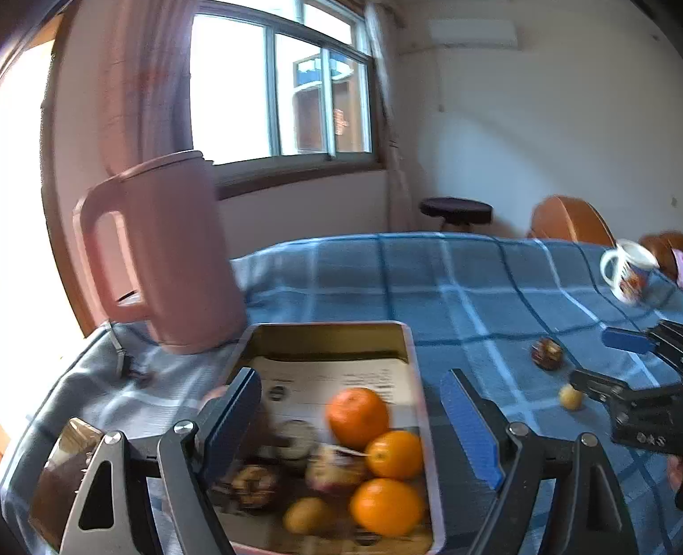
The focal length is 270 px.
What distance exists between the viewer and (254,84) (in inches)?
44.87

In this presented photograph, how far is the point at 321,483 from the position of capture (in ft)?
0.41

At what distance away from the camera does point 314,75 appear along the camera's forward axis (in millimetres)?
1497

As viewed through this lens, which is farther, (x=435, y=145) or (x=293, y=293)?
(x=435, y=145)

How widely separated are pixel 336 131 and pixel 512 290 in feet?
5.90

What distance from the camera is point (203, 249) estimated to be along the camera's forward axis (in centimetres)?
28.2

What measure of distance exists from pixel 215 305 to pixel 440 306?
283 millimetres

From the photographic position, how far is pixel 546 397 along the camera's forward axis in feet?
0.60

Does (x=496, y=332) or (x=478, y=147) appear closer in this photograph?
(x=496, y=332)

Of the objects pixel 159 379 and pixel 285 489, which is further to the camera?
pixel 159 379

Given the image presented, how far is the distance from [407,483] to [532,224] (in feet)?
7.58

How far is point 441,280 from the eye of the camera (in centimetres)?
38.0

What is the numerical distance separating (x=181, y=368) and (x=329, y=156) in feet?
5.91

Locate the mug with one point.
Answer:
(628,276)

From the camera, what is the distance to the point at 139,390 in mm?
221

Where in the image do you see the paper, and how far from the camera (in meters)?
(333, 382), 0.238 meters

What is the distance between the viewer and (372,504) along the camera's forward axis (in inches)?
4.27

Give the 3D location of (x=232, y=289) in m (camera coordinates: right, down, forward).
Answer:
(-0.139, 0.013, 0.331)

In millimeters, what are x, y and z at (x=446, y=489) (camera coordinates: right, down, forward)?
(71, 141, 133)
